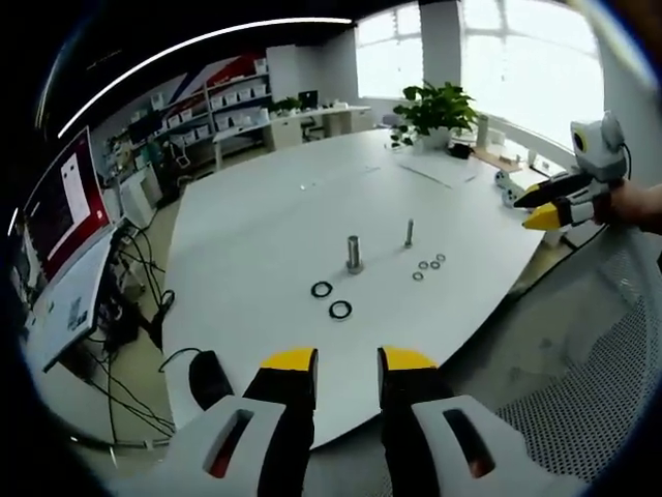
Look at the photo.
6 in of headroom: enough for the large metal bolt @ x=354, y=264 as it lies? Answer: Yes.
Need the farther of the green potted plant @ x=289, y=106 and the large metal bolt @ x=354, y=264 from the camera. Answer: The green potted plant.
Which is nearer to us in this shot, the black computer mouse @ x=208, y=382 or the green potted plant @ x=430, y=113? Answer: The black computer mouse.
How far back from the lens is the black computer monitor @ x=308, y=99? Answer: Approximately 135.9 in.
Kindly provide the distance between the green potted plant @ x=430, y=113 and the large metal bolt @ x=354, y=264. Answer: Approximately 34.7 in.
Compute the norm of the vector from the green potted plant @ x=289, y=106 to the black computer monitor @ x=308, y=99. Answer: Approximately 24.2 in.
